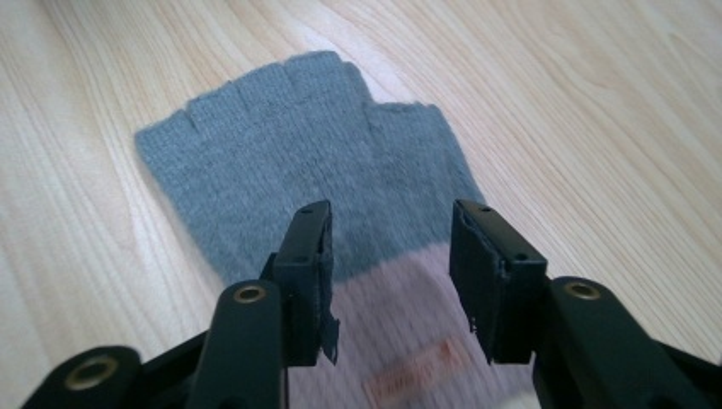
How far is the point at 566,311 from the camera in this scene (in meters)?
0.062

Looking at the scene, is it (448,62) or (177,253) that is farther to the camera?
(448,62)

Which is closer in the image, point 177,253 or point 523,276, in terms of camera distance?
point 523,276

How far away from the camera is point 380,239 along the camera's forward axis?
14.6cm

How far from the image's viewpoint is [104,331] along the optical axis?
133 millimetres

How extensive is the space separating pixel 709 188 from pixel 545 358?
18.6 cm

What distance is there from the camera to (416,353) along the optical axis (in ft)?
0.456

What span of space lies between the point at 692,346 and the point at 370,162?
160 mm

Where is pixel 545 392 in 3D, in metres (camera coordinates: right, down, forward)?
(0.034, 0.035, 0.067)

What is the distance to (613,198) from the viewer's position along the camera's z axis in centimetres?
17.6

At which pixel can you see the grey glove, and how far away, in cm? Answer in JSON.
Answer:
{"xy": [297, 161], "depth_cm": 14.9}

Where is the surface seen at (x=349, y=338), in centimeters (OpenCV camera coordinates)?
(-0.4, 4.9, 13.6)

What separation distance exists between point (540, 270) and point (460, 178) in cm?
9.3

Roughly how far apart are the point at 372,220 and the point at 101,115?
12.4 centimetres

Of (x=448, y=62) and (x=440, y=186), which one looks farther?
(x=448, y=62)

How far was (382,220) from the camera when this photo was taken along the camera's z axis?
0.485 feet

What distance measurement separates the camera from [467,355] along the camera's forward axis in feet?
0.464

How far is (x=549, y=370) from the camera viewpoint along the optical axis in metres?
0.067
